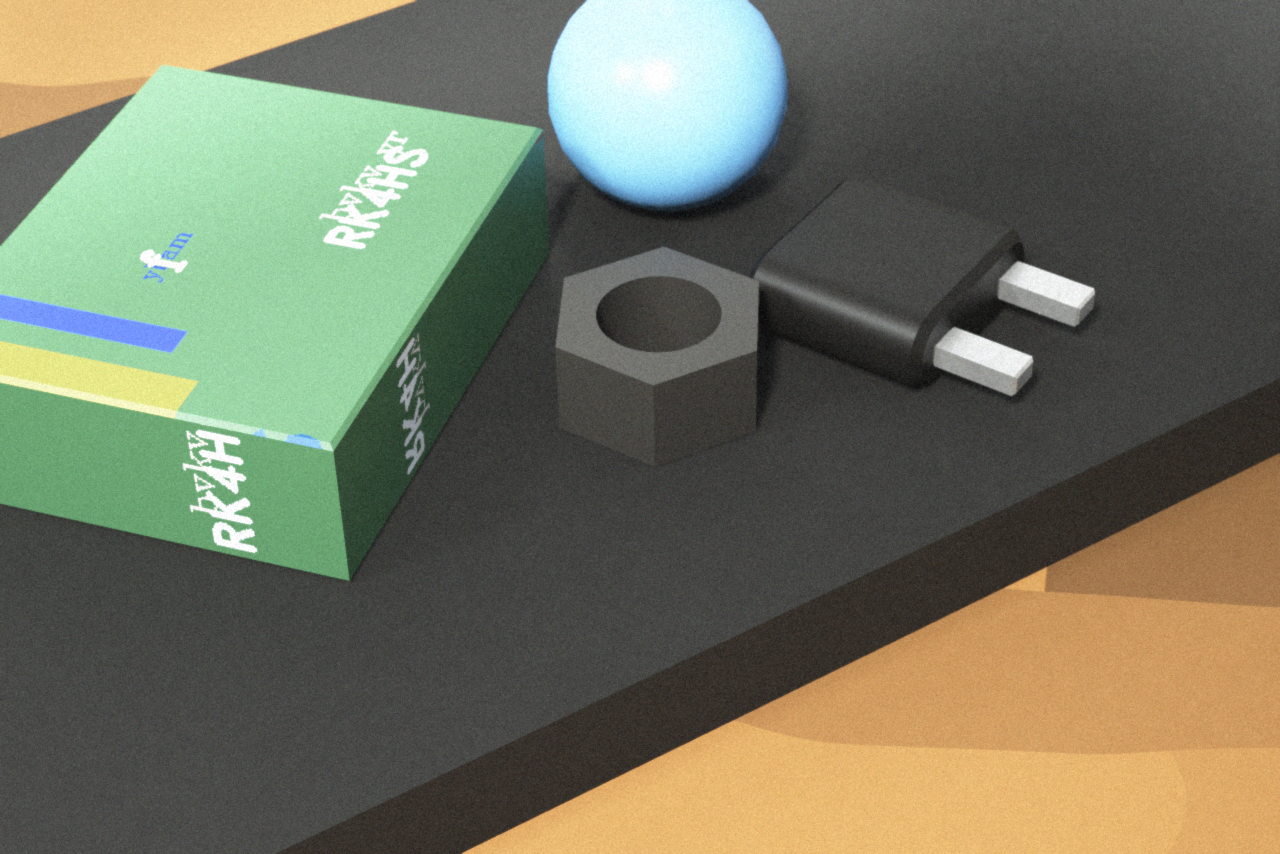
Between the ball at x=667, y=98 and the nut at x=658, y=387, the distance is 6 cm.
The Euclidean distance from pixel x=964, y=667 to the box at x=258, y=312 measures 12 cm.
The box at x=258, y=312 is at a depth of 40 cm.
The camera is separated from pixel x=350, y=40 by 51 cm.
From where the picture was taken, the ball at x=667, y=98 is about 43 cm away.
